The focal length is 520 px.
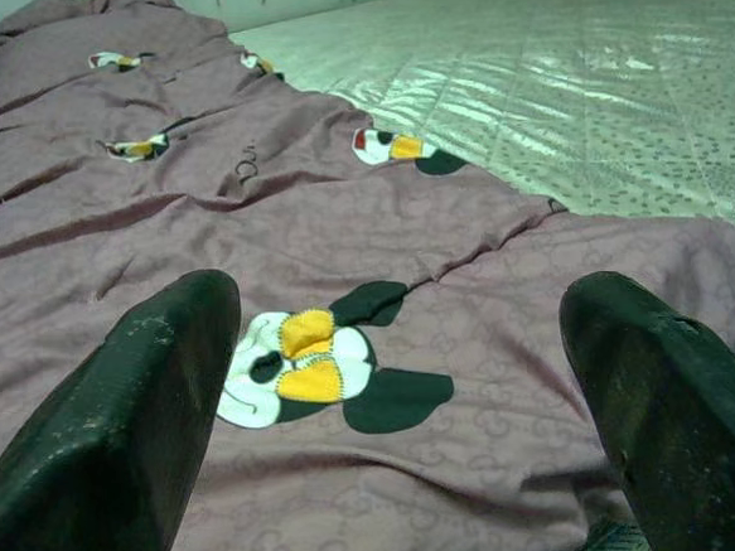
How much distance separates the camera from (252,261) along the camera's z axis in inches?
15.14

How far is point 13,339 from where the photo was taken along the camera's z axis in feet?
1.14

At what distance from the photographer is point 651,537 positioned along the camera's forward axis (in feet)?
0.24

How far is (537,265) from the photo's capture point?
317 mm

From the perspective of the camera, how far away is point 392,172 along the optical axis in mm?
476

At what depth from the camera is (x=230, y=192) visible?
484 mm

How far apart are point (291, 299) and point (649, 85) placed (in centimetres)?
56.4

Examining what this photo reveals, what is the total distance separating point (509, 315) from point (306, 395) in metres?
0.12

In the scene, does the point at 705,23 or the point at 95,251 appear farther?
the point at 705,23

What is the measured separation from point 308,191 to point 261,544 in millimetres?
319

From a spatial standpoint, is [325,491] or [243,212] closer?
[325,491]

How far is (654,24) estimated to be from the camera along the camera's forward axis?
2.780 feet

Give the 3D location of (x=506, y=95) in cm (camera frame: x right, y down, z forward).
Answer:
(18.3, -23.8, 67.2)

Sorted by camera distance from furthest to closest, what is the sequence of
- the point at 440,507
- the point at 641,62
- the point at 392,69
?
the point at 392,69 → the point at 641,62 → the point at 440,507

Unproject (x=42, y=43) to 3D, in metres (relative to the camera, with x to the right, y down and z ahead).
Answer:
(-0.618, -0.441, 0.970)

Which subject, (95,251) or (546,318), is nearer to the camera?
(546,318)

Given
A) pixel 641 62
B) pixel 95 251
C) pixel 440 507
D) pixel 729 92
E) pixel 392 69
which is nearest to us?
pixel 440 507

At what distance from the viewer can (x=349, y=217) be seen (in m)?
0.42

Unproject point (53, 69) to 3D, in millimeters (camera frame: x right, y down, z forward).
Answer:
(-553, -362, 898)

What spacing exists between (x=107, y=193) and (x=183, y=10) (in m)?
0.79

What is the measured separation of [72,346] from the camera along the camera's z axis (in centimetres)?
33.4

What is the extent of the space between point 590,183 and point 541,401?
30.3 cm

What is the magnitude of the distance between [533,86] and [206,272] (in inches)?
27.31
